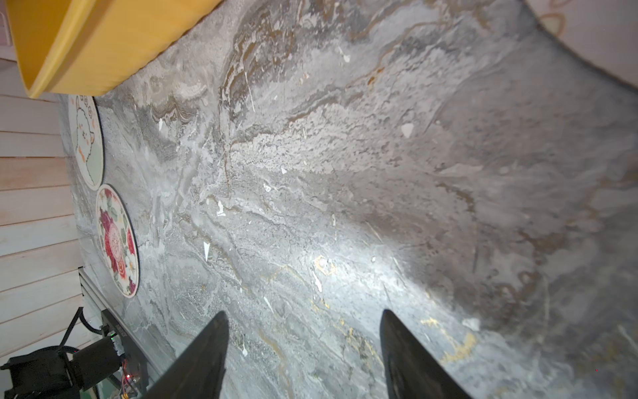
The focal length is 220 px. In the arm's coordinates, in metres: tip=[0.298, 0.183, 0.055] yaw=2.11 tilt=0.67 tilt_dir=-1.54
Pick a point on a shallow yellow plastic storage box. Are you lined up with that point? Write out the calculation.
Shallow yellow plastic storage box: pixel (85, 43)
Where the gripper would land if it went straight down: (351, 279)
Offset right in the image ~ -0.182 m
Offset up in the image ~ 0.142 m
Image right, in the arm's axes = (cos(yaw), sin(yaw)) = (cos(2.11), sin(2.11)) = (-0.513, 0.858)
Image up, in the arm's axes = (-sin(yaw), cos(yaw)) = (-0.858, -0.513)
Move = offset right * image right + offset up * image up = -0.182 * (-0.513, 0.858) + 0.142 * (-0.858, -0.513) = (-0.028, -0.229) m
Target = tip + move = (0.298, 0.183) + (-0.028, -0.229) = (0.270, -0.046) m
Distance to move = sqrt((-0.028)**2 + (-0.229)**2) = 0.231 m
Lined up (within 0.02 m)? 0.231 >= 0.02, so no
